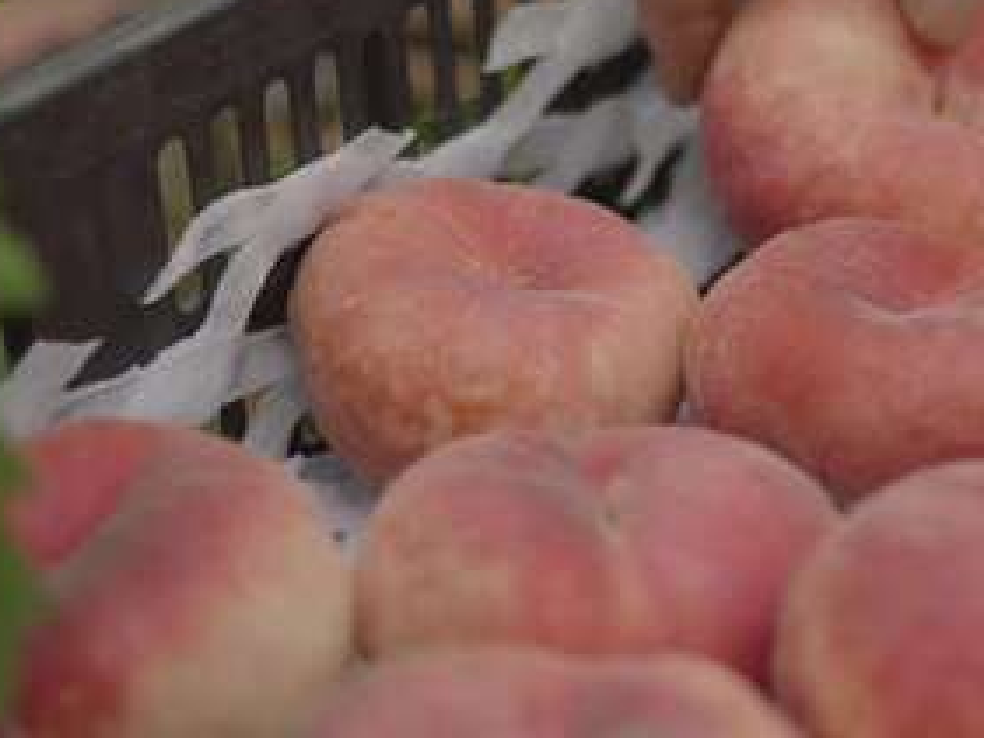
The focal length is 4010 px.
**Estimate the distance between the camera and the pink peach at 590,547.
a) 184 millimetres
b) 105 millimetres
c) 324 millimetres
d) 569 millimetres**
d) 569 millimetres

**For this image, is the point at 625,5 less than 370 millimetres away from the camera?
a) Yes
b) No**
b) No

**Check: the point at 222,400 nearer than 1000 millimetres to camera?
a) No
b) Yes**
b) Yes

